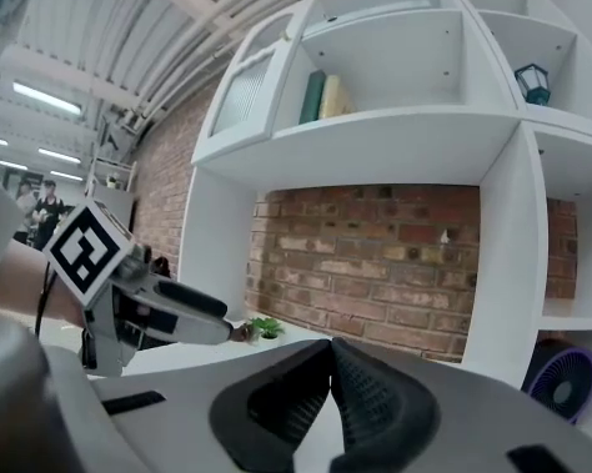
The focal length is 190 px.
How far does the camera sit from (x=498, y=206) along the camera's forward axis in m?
0.215

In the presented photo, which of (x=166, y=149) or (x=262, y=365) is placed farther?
(x=166, y=149)

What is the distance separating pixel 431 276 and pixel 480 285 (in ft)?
0.495

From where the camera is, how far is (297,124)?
1.370ft

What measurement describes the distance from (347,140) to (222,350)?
62.3 cm

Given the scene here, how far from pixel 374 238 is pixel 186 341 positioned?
0.507m

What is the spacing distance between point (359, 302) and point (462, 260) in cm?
32.1

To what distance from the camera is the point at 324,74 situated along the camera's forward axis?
42.3cm

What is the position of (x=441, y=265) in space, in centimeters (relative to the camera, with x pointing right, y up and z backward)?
(38.6, -7.6, -41.0)

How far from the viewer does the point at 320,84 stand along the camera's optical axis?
1.368 feet

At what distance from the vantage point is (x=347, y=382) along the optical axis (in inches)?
2.97

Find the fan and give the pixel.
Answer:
[565, 383]

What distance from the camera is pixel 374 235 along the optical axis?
52.6 cm

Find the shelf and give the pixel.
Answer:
(510, 278)

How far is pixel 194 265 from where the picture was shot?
0.538m

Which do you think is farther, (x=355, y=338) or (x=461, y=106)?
(x=355, y=338)

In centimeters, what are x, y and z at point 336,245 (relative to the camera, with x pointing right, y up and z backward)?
(12.8, -2.8, -59.0)

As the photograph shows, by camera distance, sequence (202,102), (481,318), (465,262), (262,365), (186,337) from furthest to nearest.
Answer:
(202,102)
(465,262)
(481,318)
(186,337)
(262,365)

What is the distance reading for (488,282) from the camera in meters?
0.234
